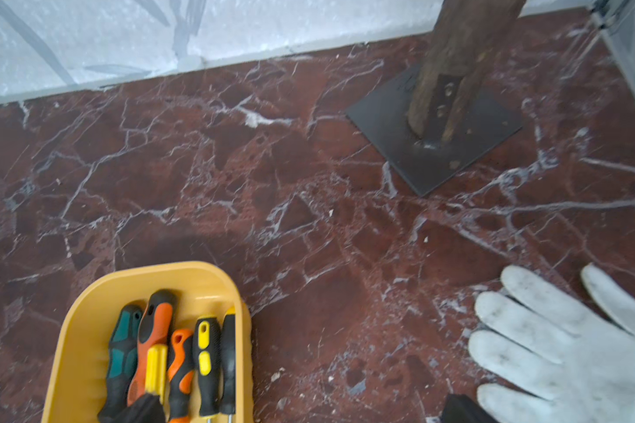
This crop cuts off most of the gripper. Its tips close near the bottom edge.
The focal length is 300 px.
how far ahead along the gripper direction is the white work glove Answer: Approx. 10.4 cm.
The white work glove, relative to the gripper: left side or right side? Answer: Right.
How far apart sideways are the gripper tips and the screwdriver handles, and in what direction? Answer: Left by 14.0 cm.
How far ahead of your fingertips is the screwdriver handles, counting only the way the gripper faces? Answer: Approx. 15.0 cm.
